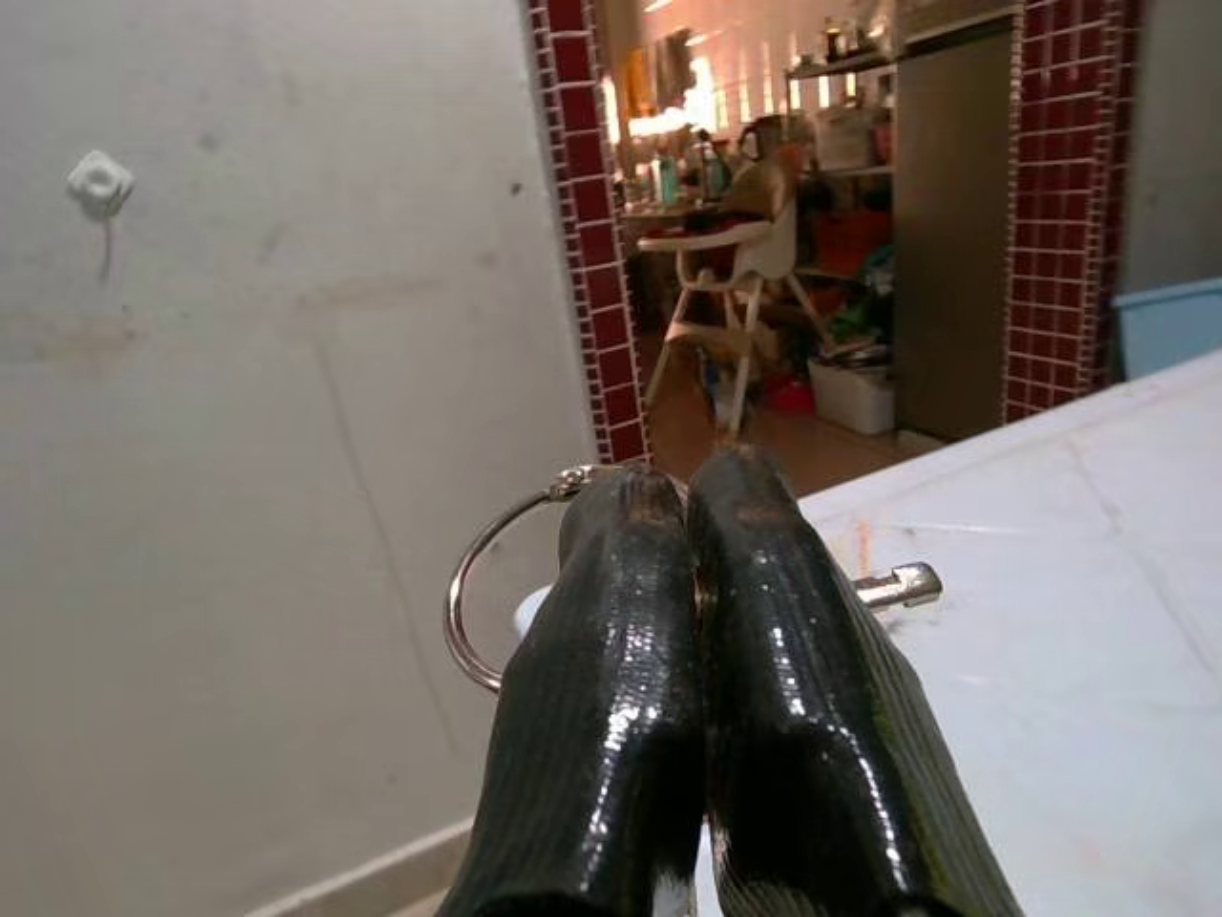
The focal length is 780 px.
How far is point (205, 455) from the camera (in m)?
0.847
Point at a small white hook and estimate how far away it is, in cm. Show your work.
Location: (98, 184)
Opposite edges: (83, 209), (115, 162)
Apparent size = √((115 − 83)² + (209 − 162)²) = 57 px
True size ≈ 5.8 cm
Distance from the camera = focal length × true size ÷ apparent size = 780 × 5.8 ÷ 57 = 79.4 cm
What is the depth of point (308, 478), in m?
0.886
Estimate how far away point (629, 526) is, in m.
0.075
